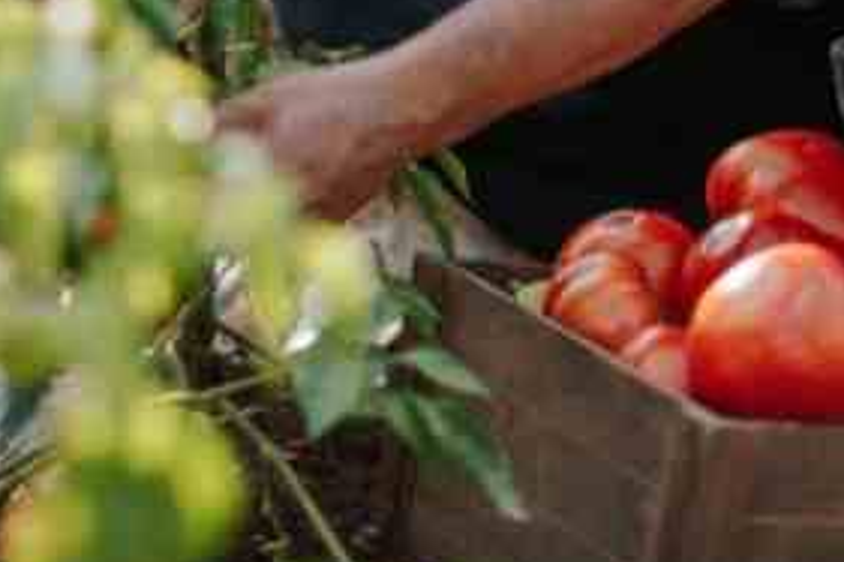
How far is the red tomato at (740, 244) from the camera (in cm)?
307.5
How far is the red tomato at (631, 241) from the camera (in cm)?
309.5
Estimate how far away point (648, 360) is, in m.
2.971
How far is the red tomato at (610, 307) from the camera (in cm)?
302.6
